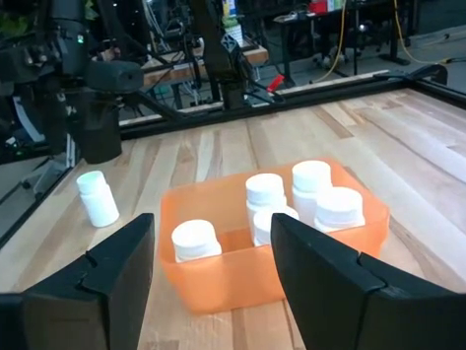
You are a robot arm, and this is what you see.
Poking the bottle at <96, 193> so it moves away from the image's vertical centre line: left or right side?
right

To keep the white cap at <312, 171> in the shot while discarding one half, left or right, which half goes?
left

Where should a text box go to avoid covering the white cap at <312, 171>, right or left?
left

Adding atmospheric haze in post, where far objects fade toward gray, which of the white cap at <312, 171> or the bottle at <96, 193> would keep more of its original color?
the white cap

Should someone behind the camera, looking the same way, grab the bottle at <96, 193> with their left or right hand to avoid reaching across their body?
left

